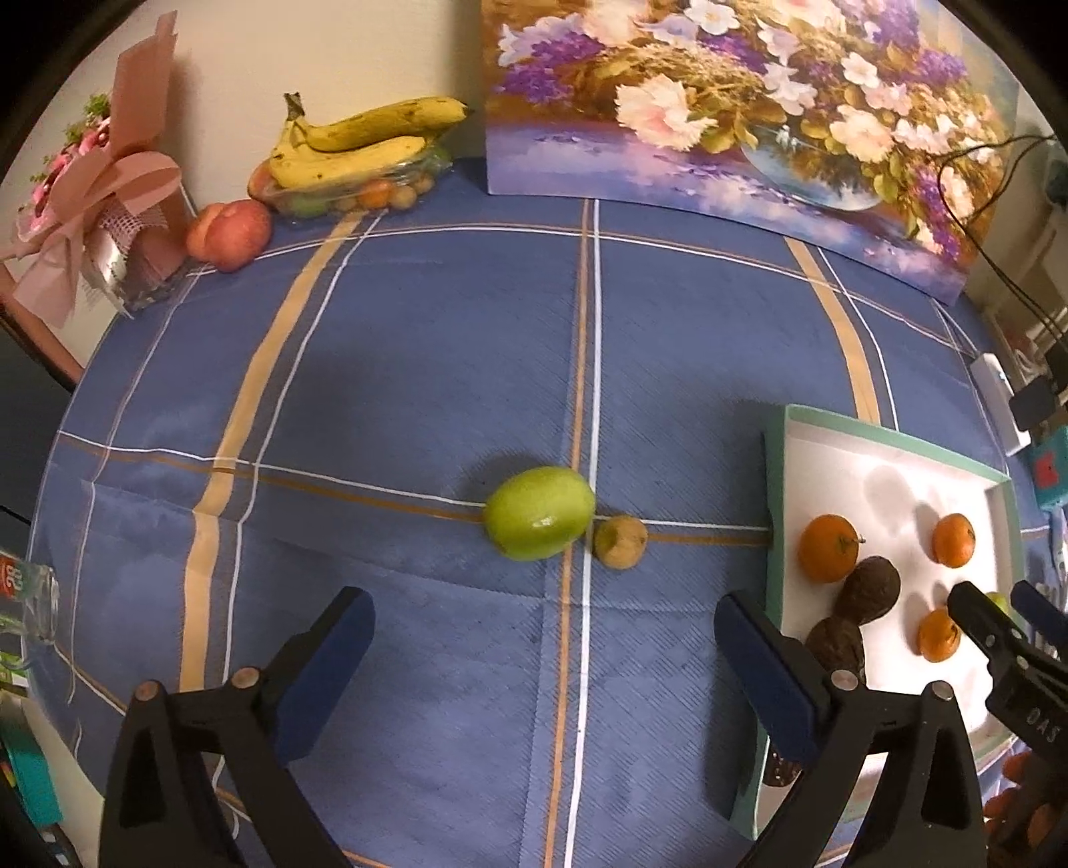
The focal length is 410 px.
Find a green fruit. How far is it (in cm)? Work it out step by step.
Location: (543, 507)
Endpoints: (496, 545), (581, 477)
Apparent size = sqrt((581 - 496)^2 + (545 - 477)^2) = 109 px
True size: about 4.8 cm
Depth = focal length * true size / apparent size = 410 * 4.8 / 109 = 18.1 cm
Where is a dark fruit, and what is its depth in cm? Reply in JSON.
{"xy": [869, 595], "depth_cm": 15.5}
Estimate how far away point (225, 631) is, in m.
0.173
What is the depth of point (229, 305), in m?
0.275
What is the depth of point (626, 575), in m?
0.191
